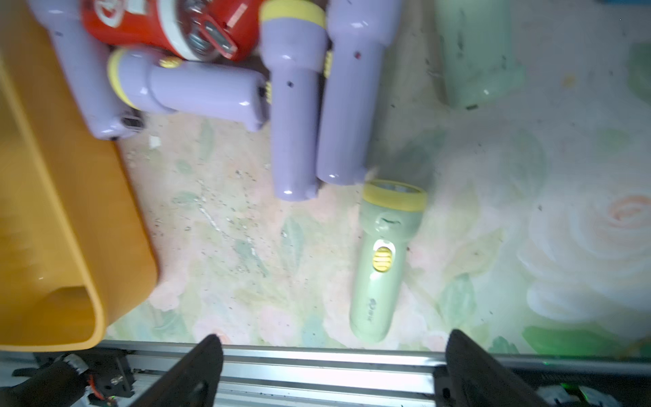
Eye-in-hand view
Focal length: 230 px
Input: Report fingertip-to-pale green flashlight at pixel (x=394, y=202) range. Reply in plain English.
Output: Straight-line range from the fingertips to the pale green flashlight: 9.0cm.
